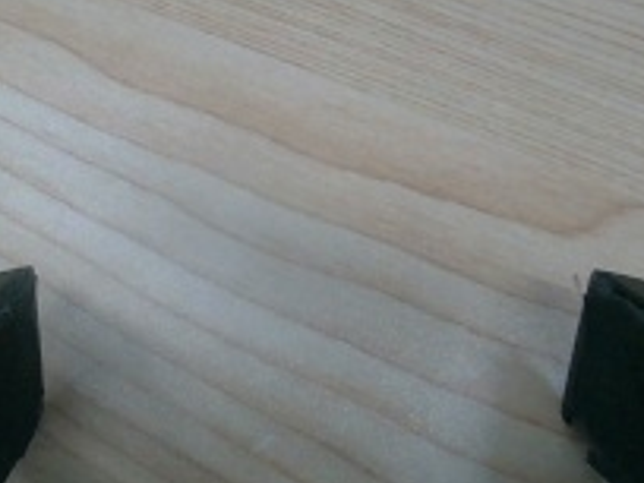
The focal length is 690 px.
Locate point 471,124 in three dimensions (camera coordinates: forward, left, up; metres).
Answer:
(0.133, -0.027, 0.021)

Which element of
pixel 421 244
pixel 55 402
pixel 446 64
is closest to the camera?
pixel 55 402

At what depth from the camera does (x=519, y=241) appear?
12.1 centimetres

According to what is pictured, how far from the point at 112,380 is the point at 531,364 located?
6.5cm

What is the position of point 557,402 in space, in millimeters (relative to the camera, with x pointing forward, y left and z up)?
(107, -35, -24)

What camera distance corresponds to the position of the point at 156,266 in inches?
4.38

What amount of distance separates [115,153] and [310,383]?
55 mm

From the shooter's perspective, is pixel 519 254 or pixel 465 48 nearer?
pixel 519 254

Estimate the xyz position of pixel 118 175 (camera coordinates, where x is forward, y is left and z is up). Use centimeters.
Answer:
(12.0, 3.6, 1.2)

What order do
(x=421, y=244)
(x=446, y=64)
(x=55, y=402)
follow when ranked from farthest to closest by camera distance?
(x=446, y=64), (x=421, y=244), (x=55, y=402)

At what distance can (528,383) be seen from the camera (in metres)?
0.108

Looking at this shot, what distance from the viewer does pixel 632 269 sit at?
0.120 meters

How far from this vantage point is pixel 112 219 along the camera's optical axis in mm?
115

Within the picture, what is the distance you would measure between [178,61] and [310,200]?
0.134 feet

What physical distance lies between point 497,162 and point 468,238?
1.8 centimetres

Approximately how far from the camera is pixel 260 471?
0.316 feet

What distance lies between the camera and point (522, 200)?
4.94 inches

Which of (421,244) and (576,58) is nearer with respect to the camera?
(421,244)

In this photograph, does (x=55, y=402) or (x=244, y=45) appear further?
(x=244, y=45)

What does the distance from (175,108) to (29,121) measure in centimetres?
2.7

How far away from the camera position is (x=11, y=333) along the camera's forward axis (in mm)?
76

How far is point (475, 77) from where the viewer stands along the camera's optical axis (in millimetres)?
139

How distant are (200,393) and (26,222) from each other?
0.043 m
